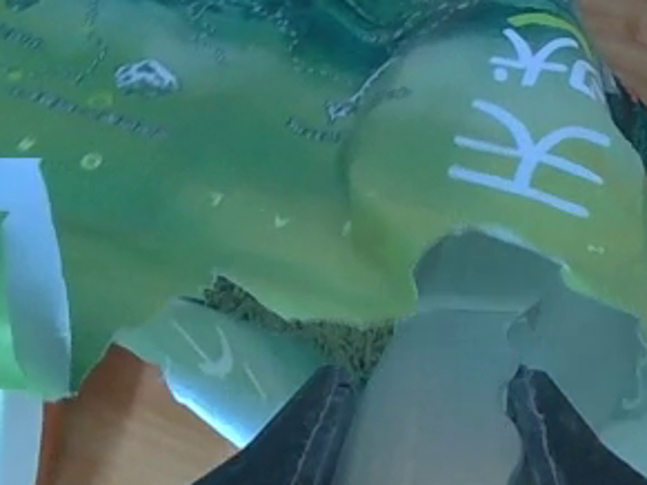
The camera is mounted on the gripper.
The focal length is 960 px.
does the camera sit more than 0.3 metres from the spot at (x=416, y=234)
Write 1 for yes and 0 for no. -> 0
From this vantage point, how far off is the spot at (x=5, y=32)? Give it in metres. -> In this image, the depth of the spot at (x=5, y=32) is roughly 0.24 metres.
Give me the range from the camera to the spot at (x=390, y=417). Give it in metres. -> The camera sees the spot at (x=390, y=417) at a depth of 0.12 metres.
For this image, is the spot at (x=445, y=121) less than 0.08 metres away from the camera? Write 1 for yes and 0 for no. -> 0
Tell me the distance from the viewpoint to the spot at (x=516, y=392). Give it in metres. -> From the viewpoint of this photo, the spot at (x=516, y=392) is 0.13 metres away.
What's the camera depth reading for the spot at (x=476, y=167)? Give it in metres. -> The spot at (x=476, y=167) sits 0.19 metres from the camera.
